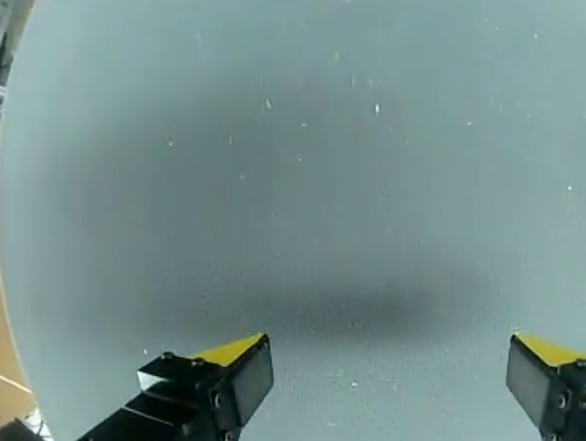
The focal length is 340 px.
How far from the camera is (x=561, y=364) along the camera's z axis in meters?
0.059

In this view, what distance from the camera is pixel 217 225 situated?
0.151m

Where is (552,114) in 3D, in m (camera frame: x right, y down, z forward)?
(0.126, -0.056, 0.124)

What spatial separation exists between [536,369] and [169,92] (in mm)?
190

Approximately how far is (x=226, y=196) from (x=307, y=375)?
0.090m

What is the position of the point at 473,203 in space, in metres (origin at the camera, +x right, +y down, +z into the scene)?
(0.079, -0.008, 0.132)

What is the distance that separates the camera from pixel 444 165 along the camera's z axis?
134 mm

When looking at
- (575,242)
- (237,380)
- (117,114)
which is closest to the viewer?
(237,380)

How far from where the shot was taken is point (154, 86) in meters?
0.157

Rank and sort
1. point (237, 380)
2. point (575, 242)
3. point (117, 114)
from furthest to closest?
point (117, 114), point (575, 242), point (237, 380)

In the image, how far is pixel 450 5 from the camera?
5.17 inches

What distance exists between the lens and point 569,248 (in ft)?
0.404

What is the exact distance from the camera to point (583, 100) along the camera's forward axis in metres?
0.119

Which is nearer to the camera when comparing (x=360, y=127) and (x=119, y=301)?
(x=360, y=127)

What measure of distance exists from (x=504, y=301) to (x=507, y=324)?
0.013m

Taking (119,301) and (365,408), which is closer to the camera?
(365,408)

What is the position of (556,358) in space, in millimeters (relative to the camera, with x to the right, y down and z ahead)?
(69, 39, 64)

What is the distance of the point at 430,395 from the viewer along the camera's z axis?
5.38 inches

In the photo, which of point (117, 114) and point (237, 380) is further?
point (117, 114)

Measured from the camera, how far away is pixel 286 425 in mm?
149

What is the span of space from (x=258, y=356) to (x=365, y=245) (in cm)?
6.7

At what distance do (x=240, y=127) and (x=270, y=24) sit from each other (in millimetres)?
55

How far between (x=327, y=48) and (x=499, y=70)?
0.281ft
